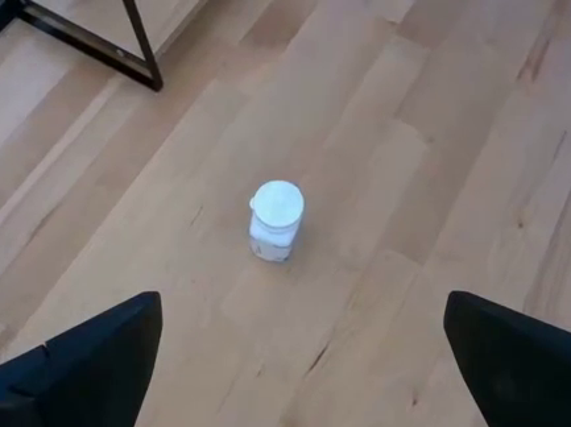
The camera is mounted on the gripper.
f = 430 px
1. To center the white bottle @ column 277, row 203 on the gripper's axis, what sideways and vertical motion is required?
0.1 cm right, 2.9 cm down
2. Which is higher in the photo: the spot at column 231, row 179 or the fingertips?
the spot at column 231, row 179
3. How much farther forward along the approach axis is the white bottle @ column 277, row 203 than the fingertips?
22.2 cm
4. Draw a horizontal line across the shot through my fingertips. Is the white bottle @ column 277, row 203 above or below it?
above
